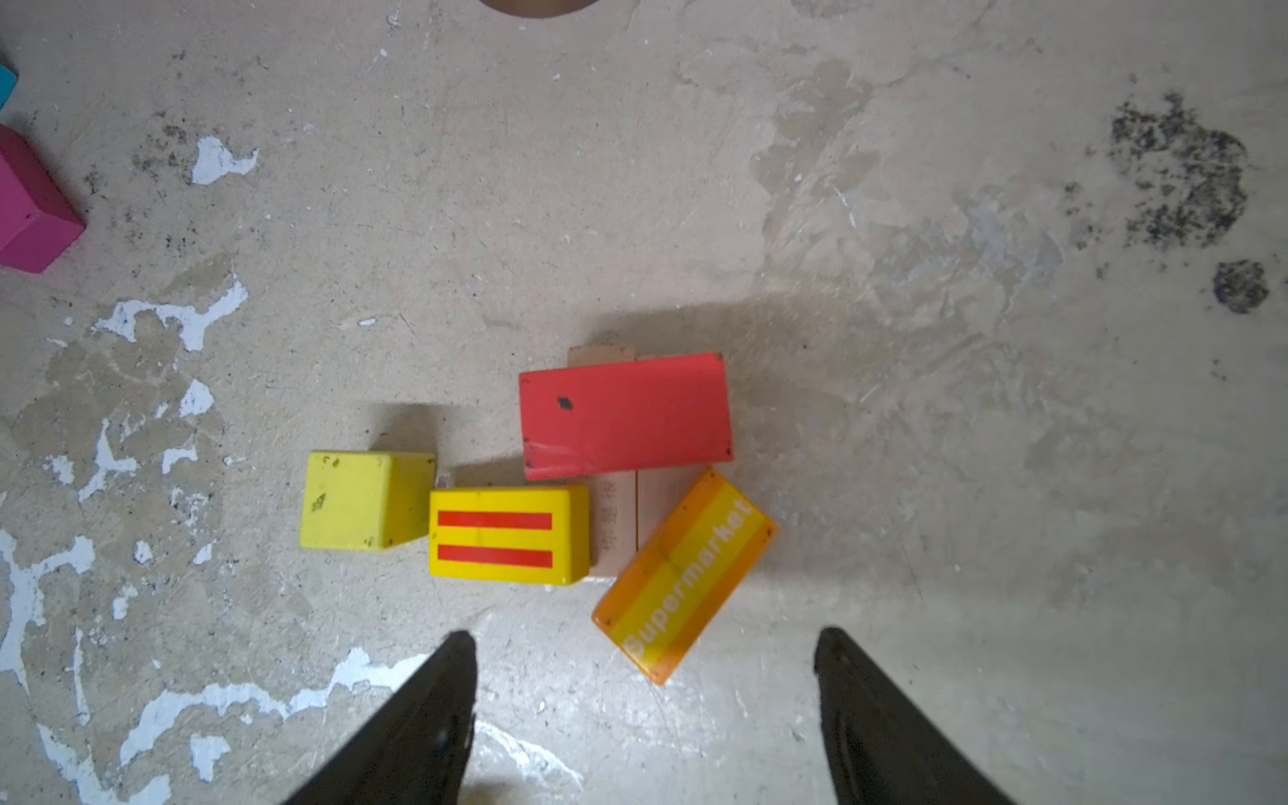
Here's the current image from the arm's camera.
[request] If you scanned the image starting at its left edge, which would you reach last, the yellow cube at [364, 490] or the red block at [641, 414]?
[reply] the red block
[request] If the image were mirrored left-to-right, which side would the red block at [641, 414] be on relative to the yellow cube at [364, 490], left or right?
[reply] left
